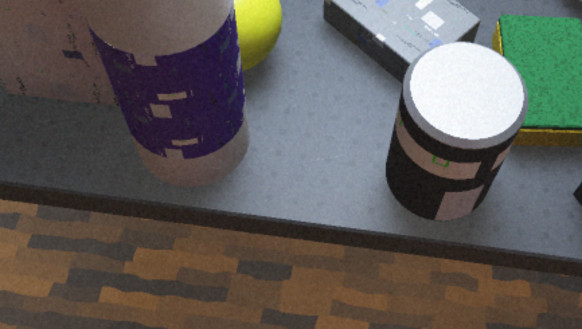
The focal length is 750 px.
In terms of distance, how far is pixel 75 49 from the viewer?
488 mm

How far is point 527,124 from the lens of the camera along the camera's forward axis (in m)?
0.500

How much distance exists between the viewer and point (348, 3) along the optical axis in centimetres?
55.0

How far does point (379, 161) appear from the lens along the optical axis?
0.522 m

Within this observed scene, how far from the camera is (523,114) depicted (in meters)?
0.414

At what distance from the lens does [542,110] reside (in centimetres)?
50.5

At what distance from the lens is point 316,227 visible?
1.650ft

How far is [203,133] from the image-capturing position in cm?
45.8

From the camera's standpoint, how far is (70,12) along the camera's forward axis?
1.492 ft
